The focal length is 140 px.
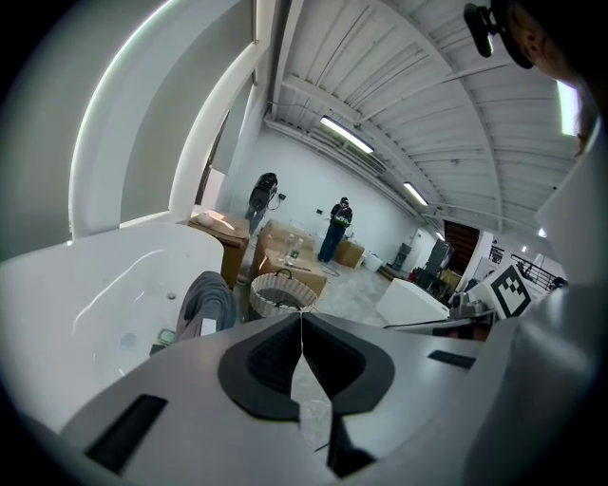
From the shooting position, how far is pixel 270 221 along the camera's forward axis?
1.556 meters

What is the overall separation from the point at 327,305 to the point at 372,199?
12.225 feet

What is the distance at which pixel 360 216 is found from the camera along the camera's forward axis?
163.01 inches

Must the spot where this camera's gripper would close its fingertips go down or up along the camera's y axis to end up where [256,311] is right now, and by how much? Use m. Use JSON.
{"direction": "down", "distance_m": 0.345}

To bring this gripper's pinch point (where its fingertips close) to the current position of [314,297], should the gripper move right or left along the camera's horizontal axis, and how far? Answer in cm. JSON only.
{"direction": "right", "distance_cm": 9.1}

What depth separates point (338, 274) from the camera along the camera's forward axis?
2.814 metres

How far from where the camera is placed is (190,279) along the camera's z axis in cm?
84.1

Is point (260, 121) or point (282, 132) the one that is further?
point (282, 132)

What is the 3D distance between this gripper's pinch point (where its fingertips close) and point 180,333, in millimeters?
483

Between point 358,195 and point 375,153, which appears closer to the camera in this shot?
point 375,153

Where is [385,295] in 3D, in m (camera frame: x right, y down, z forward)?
(1.264, 0.785, 1.892)

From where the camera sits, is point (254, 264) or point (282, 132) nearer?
point (254, 264)

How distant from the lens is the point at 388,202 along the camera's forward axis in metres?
4.184

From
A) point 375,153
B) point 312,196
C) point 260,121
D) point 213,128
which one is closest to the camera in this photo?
point 213,128

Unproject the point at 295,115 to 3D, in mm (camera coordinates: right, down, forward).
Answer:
(-104, -2881, 2581)

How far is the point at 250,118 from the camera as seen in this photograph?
173.9 cm

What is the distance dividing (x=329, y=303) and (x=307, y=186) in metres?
2.931

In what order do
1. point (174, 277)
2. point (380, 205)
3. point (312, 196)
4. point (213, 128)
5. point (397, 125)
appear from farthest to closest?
point (380, 205)
point (312, 196)
point (397, 125)
point (213, 128)
point (174, 277)

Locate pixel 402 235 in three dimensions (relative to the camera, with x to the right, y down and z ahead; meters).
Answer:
(3.840, -0.282, 4.748)

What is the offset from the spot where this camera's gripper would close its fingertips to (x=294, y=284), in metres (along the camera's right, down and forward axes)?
(-0.050, 0.253, 0.935)

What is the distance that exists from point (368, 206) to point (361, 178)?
86.0 cm

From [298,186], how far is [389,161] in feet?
7.688

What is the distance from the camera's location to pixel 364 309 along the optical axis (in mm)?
1816

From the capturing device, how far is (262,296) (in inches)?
39.93

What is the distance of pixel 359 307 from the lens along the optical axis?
1.843m

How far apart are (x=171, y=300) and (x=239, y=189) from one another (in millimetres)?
3106

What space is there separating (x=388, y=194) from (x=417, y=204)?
1.214 m
